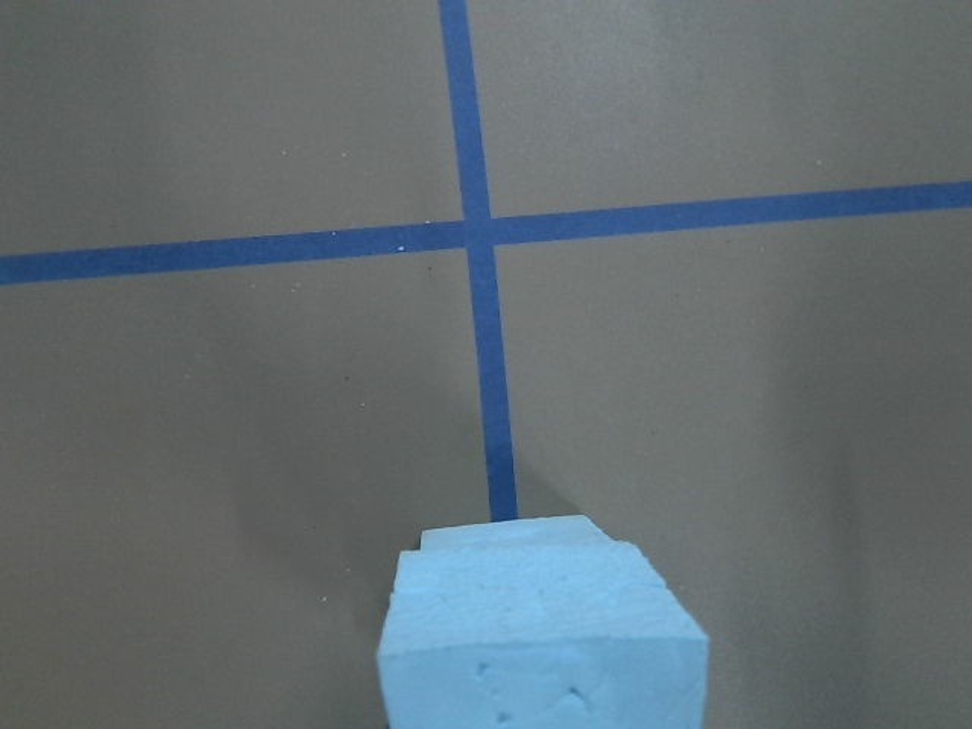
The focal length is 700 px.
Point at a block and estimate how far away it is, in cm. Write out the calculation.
Pixel: (524, 626)
Edge pixels: (386, 622), (696, 622)
Size in pixels = 696 - 386 = 310 px
Real size ~ 6.3 cm
Distance from the camera = focal length * real size / size in pixels = 700 * 6.3 / 310 = 14.2 cm
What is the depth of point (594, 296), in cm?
25.9
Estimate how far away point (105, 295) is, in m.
0.245
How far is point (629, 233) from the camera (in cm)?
26.0
